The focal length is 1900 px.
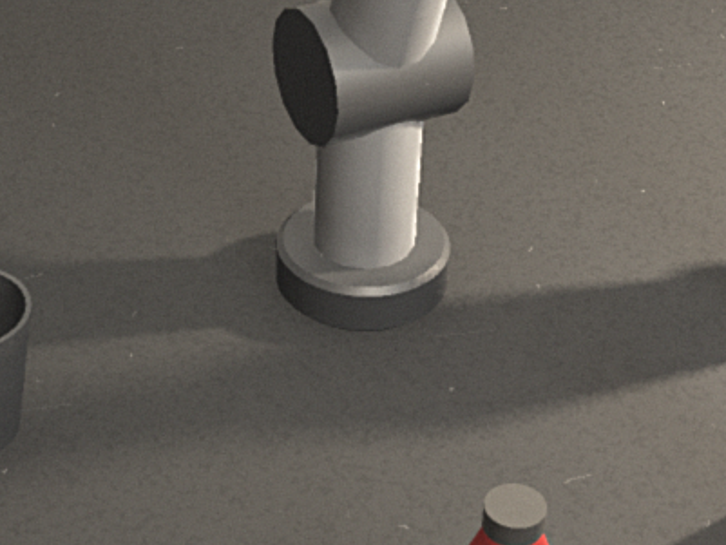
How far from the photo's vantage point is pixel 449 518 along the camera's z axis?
1.073 meters

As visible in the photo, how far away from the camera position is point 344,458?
1.109 meters

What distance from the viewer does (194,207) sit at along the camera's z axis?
130.4 centimetres

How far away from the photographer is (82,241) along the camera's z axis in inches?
49.89

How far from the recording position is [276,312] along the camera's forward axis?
1.215 m

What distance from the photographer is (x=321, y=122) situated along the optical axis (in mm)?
1120
